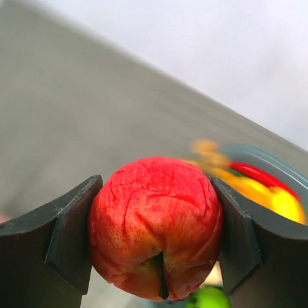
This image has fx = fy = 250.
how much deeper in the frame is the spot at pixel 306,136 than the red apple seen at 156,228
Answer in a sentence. Relative to the red apple seen at 156,228, the spot at pixel 306,136 is further back by 43.6 cm.
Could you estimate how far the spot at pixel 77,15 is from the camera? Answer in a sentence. The estimated depth of the spot at pixel 77,15 from the camera is 61.0 cm.
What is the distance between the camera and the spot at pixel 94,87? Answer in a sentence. From the viewpoint of this photo, the spot at pixel 94,87 is 64.5 cm away.
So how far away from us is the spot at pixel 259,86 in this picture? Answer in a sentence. The range from the camera to the spot at pixel 259,86 is 48.1 cm.
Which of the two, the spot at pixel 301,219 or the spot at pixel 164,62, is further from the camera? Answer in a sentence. In this photo, of the spot at pixel 301,219 and the spot at pixel 164,62, the more distant one is the spot at pixel 164,62.
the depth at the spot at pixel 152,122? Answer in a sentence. The z-distance from the camera to the spot at pixel 152,122 is 60.3 cm.
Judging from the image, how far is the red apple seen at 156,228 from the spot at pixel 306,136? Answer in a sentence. The distance from the red apple seen at 156,228 to the spot at pixel 306,136 is 55.2 cm.
